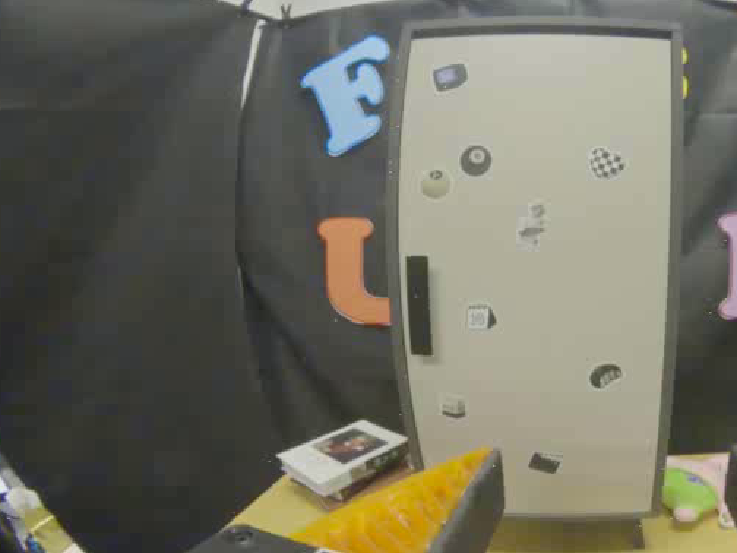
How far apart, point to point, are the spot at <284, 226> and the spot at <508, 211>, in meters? Measured in 3D, the distance from the spot at <284, 226> to the spot at <508, 211> is 0.805 m.
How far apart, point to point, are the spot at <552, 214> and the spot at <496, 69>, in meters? Measured in 3D, the distance from the spot at <552, 214> to the spot at <496, 69> is 0.152 m.
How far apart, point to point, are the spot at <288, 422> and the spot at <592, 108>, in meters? Measured in 3D, the distance from the spot at <288, 422> to the spot at <592, 108> is 1.143 m.
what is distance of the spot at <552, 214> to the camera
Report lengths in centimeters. The z-distance from the camera to the spot at <552, 214> is 35.3 cm.
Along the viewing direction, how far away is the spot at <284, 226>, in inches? Relative to the camera, the spot at <284, 226> sits at a depth of 43.4 in.
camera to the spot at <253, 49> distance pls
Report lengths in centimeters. Relative to the camera, the spot at <253, 49> sits at a depth of 108.7 cm.
